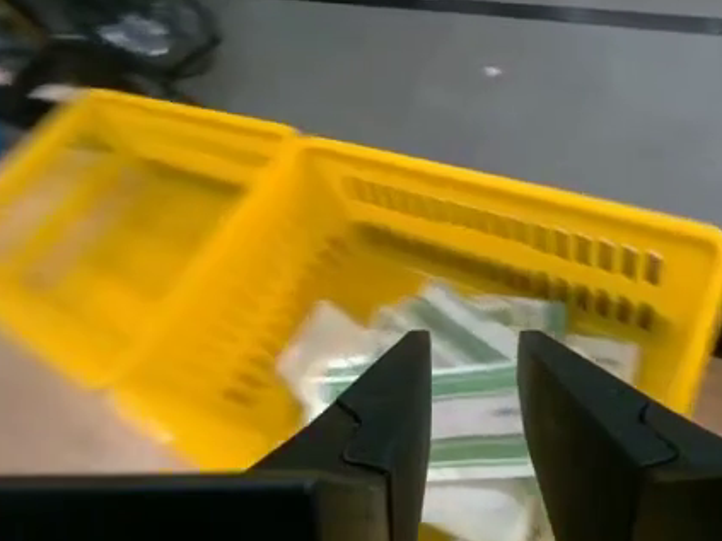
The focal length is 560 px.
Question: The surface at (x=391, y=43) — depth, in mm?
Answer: 1764 mm.

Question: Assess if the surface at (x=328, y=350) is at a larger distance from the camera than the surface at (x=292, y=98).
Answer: No.

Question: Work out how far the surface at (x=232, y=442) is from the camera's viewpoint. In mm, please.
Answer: 187 mm.

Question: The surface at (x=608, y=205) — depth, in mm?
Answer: 149 mm.

